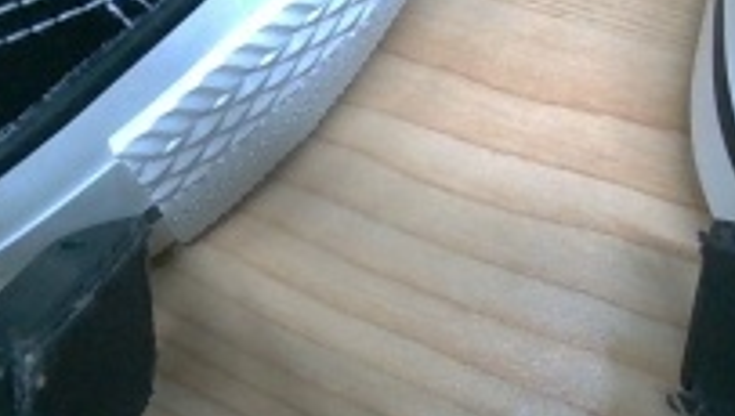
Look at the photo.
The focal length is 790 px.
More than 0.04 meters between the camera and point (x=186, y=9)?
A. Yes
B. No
A.
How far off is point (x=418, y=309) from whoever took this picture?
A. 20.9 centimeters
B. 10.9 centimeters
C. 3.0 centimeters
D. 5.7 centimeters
B.
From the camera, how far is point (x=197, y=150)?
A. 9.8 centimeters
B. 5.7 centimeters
A.
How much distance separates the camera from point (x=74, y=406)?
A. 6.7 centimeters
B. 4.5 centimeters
A.
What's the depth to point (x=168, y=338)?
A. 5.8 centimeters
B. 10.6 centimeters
B.
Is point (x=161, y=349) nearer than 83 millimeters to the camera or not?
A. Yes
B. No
B.
